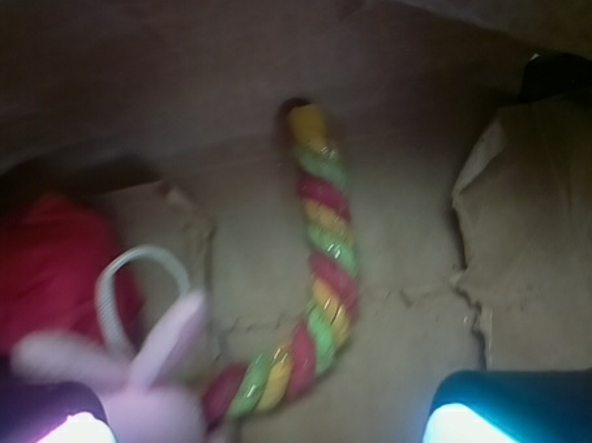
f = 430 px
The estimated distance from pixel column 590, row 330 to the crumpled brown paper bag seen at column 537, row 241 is 4 cm.
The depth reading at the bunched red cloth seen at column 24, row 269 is 14 cm.
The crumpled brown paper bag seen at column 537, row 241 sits 19 cm from the camera.
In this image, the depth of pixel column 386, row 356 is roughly 17 cm.
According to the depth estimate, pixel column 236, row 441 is 15 cm from the camera.
